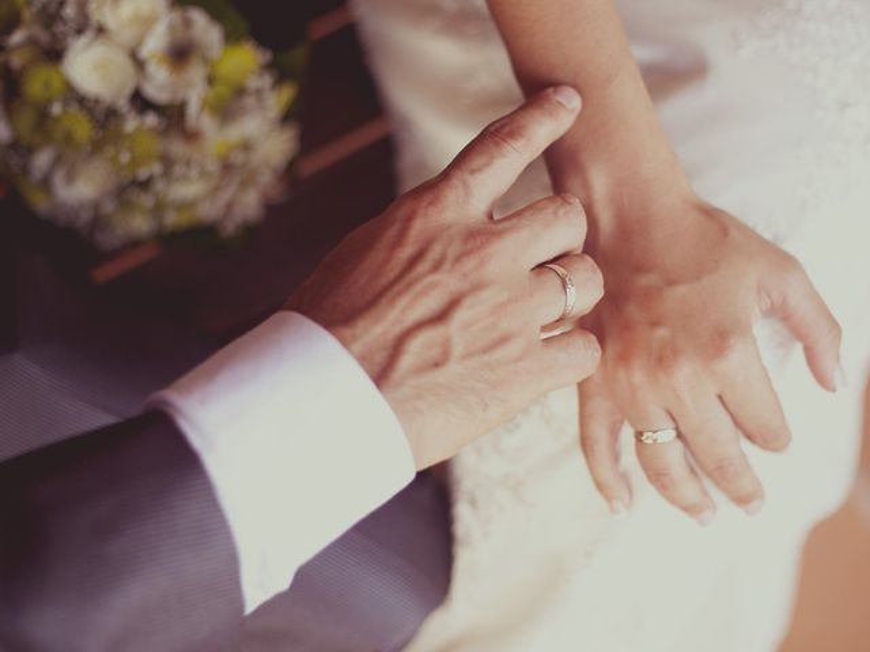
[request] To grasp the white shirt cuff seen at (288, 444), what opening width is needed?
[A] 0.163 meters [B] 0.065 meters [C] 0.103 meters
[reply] C
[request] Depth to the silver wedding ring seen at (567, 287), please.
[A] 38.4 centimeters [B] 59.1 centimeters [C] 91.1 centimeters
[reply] B
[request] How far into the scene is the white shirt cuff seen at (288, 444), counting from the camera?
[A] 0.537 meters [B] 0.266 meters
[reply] A
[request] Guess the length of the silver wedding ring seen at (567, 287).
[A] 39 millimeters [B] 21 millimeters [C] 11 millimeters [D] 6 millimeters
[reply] B
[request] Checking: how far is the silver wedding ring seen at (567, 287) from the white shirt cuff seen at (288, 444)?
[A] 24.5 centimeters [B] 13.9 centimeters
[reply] B
